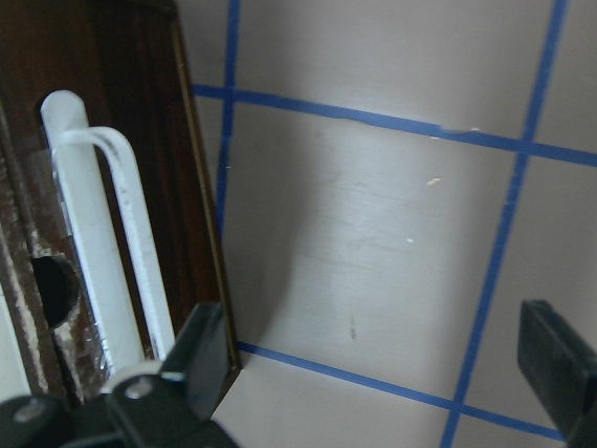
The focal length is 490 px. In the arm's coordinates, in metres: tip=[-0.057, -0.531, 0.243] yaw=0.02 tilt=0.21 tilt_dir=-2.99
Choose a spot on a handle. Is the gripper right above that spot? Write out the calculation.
Handle: pixel (71, 137)
Going straight down, the gripper lands at: (419, 173)
Gap right in the picture: about -0.172 m
Gap up in the picture: about 0.046 m
Picture right, in the arm's axes = (cos(yaw), sin(yaw)) = (cos(0.02), sin(0.02)) = (1.000, 0.020)
Picture up, in the arm's axes = (-sin(yaw), cos(yaw)) = (-0.020, 1.000)
Move = gap right * picture right + gap up * picture up = -0.172 * (1.000, 0.020) + 0.046 * (-0.020, 1.000) = (-0.173, 0.043) m
Goal = tip + move = (-0.057, -0.531) + (-0.173, 0.043) = (-0.230, -0.488) m
Distance to move = sqrt((-0.173)^2 + 0.043^2) = 0.178 m
Lined up (within 0.02 m)? 0.178 >= 0.02, so no
